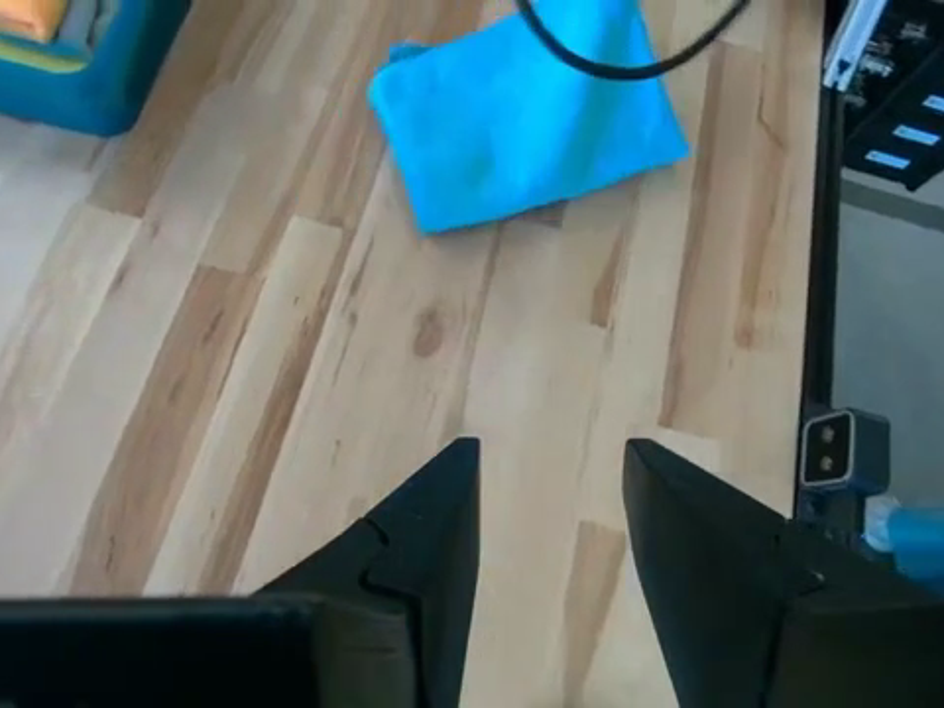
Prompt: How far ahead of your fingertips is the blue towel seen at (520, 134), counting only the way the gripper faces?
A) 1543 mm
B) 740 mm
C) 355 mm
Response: C) 355 mm

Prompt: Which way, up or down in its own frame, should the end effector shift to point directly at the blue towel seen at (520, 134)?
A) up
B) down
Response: A) up

